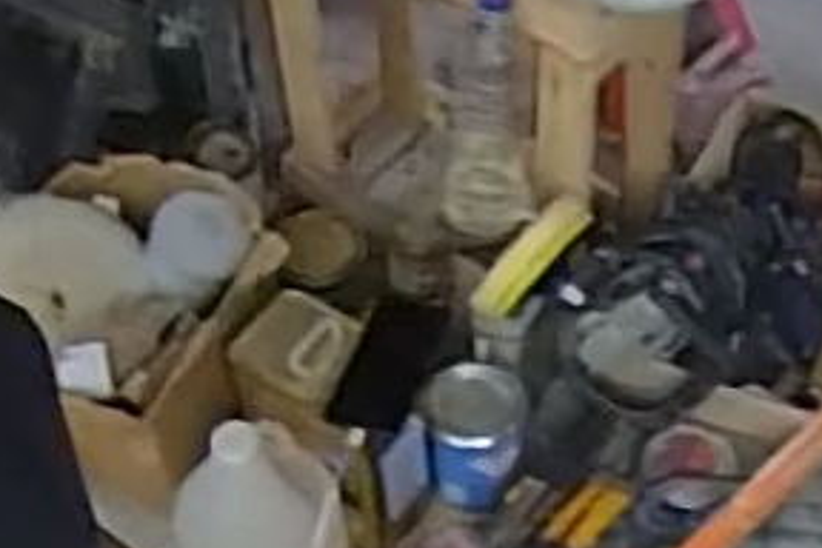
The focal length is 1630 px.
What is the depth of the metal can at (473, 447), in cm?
169.8
